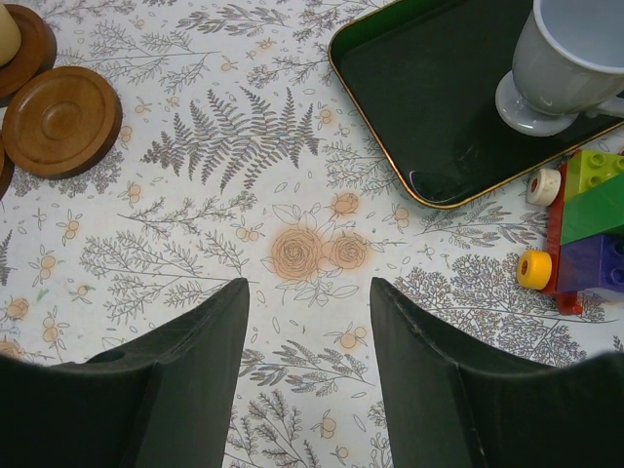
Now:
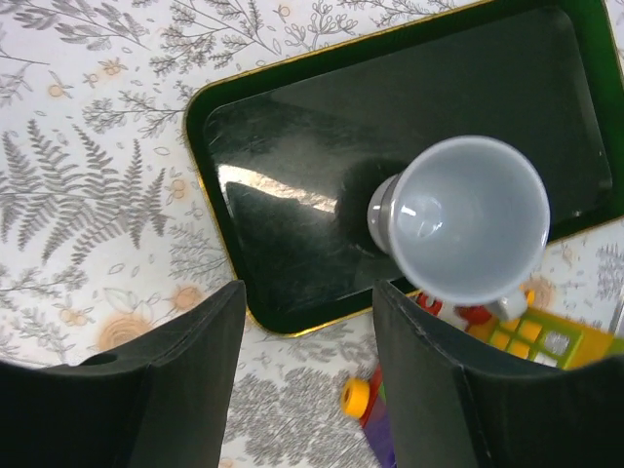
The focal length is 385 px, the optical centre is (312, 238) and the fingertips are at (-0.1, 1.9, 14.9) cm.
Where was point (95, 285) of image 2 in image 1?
[264, 203]
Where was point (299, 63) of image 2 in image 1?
[411, 1]
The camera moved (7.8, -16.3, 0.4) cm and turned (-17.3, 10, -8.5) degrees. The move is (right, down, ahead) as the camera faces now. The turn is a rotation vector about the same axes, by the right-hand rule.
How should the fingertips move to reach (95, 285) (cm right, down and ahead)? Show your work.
Match in image 1: (264, 203)
Lens distortion: small
Without the rotation = (264, 203) rotated by (17.3, -10, 8.5) degrees = (202, 61)
Parallax in y = 61 - 285 = -224 px
Pixels from centre = 61 - 238 = -177 px
Depth = (focal length * move down - pixels from centre * move ahead) / parallax = (385 * (-16.3) - (-177) * 0.4) / (-224) = (-6275.5 - (-70.8)) / (-224) = -6204.7 / (-224) = 27.7 cm
Right of the camera ≈ -15.8 cm
Down from the camera ≈ 3.4 cm
Offset = (right, down, depth) - fingertips = (-15.8, 3.4, 27.7) - (-0.1, 1.9, 14.9) = (-15.7, 1.5, 12.8) cm
Is that point where the fingertips would close? no
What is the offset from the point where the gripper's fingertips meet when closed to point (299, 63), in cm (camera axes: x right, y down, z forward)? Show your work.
Match in image 1: (411, 1)
Lens distortion: small
Without the rotation = (411, 1) rotated by (17.3, -10, 8.5) degrees = (410, -167)
Parallax in y = -167 - 63 = -230 px
Pixels from centre = -167 - 238 = -405 px
Depth = (focal length * move down - pixels from centre * move ahead) / parallax = (385 * (-16.3) - (-405) * 0.4) / (-230) = (-6275.5 - (-162)) / (-230) = -6113.5 / (-230) = 26.6 cm
Right of the camera = (x - centre x) * depth / focal length = (299 - 312) * 26.6 / 385 = -0.9 cm
Down from the camera = (y - centre y) * depth / focal length = (63 - 238) * 26.6 / 385 = -12.1 cm
Offset = (right, down, depth) - fingertips = (-0.9, -12.1, 26.6) - (-0.1, 1.9, 14.9) = (-0.8, -14.0, 11.7) cm
Is that point where the fingertips would close? no
